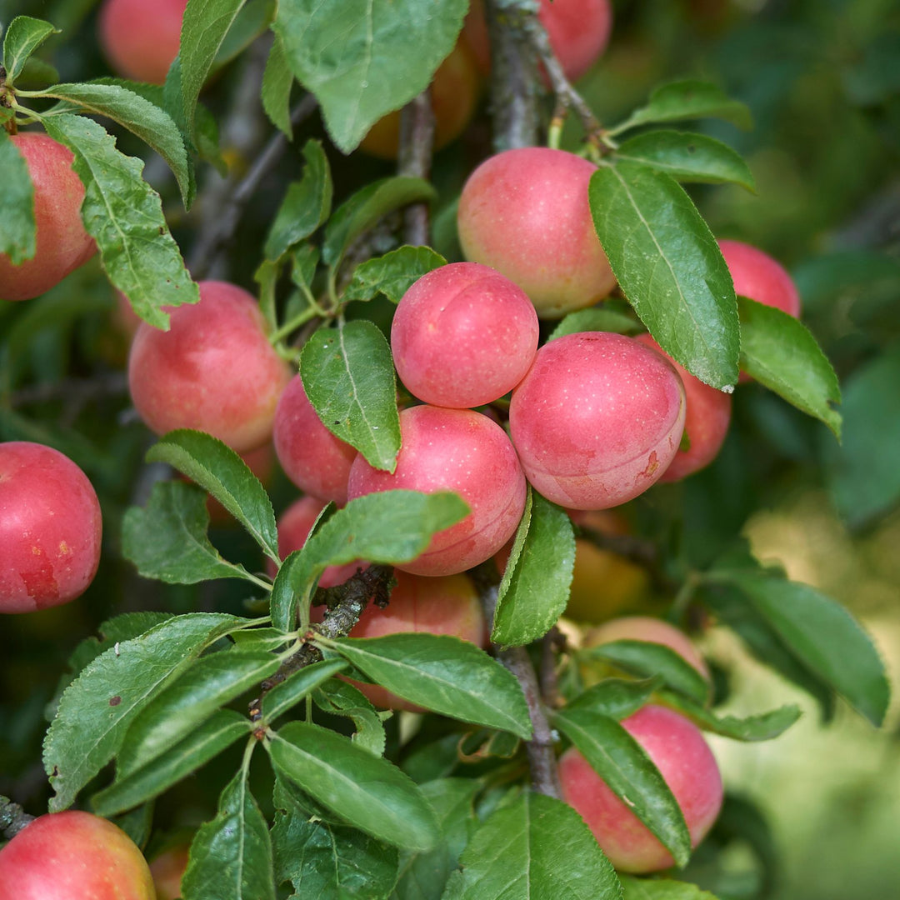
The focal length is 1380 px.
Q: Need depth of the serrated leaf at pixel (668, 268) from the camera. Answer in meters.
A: 0.243 m.
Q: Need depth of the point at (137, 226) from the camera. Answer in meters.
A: 0.231 m.
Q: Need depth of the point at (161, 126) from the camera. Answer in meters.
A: 0.238 m.
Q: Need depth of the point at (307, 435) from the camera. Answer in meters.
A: 0.253 m.
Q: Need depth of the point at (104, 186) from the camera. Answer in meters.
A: 0.231 m.
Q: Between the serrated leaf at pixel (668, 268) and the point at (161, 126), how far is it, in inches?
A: 3.6 in.
